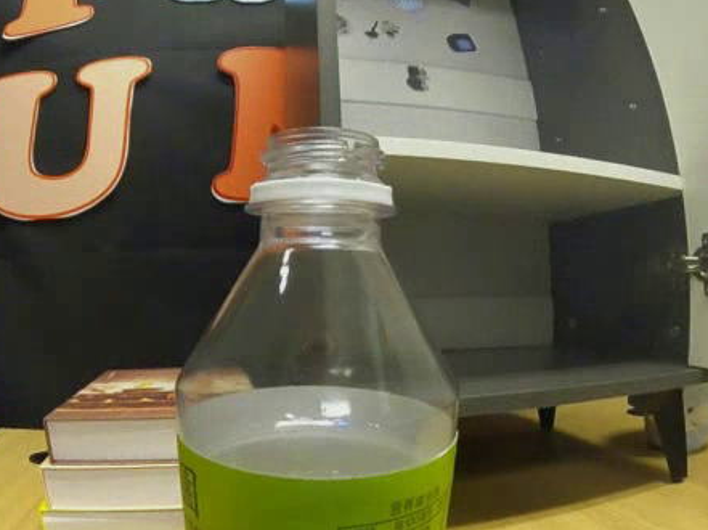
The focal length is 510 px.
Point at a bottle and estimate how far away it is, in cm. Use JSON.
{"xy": [317, 394], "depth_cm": 9.6}
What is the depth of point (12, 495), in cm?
45.6
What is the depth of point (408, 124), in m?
0.646
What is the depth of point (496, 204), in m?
0.522
